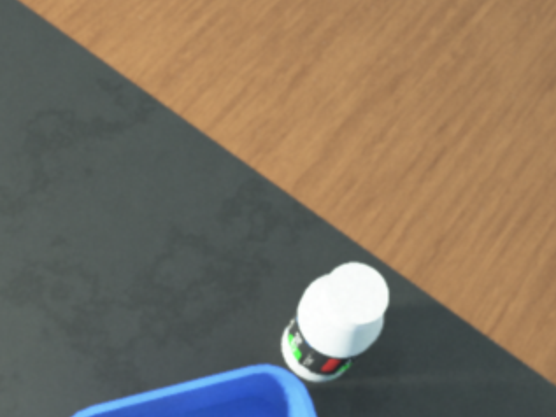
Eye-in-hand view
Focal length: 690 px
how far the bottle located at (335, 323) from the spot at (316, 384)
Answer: around 8.8 cm
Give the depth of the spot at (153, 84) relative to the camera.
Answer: around 152.0 cm
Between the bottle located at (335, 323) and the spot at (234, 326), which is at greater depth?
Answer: the spot at (234, 326)
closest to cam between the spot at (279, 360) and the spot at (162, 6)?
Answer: the spot at (279, 360)
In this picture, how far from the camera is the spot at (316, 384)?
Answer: around 40.4 cm
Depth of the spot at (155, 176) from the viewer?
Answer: around 45.1 cm
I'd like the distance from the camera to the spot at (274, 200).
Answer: around 45.5 cm
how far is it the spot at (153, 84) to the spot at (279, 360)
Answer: around 120.2 cm
